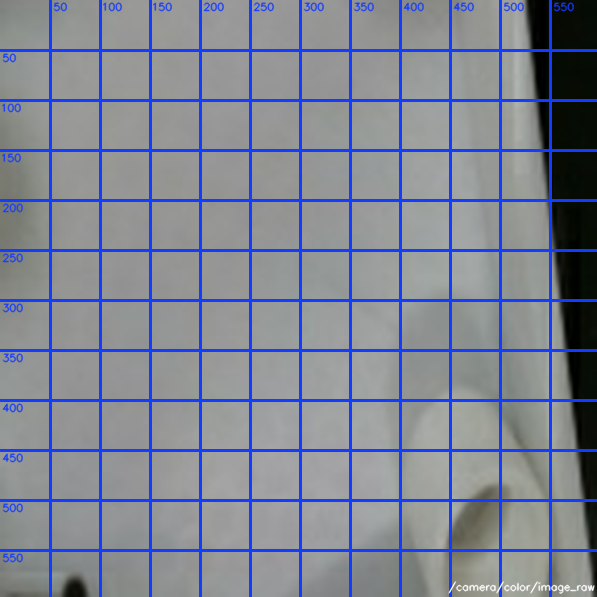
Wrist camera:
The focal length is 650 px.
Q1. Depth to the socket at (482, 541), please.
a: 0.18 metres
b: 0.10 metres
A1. a

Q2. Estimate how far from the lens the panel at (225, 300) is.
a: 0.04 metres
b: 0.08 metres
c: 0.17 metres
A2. c

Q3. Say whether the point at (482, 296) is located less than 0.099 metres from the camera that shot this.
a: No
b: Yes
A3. a

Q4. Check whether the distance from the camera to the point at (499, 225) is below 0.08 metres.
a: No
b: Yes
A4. a

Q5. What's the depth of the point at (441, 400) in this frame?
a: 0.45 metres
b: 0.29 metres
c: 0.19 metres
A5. c

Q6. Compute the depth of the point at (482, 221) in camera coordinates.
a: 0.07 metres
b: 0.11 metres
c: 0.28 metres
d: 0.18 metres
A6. d

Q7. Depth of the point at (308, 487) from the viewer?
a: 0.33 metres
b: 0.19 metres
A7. b

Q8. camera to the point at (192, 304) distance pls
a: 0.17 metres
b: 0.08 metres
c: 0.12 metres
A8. a

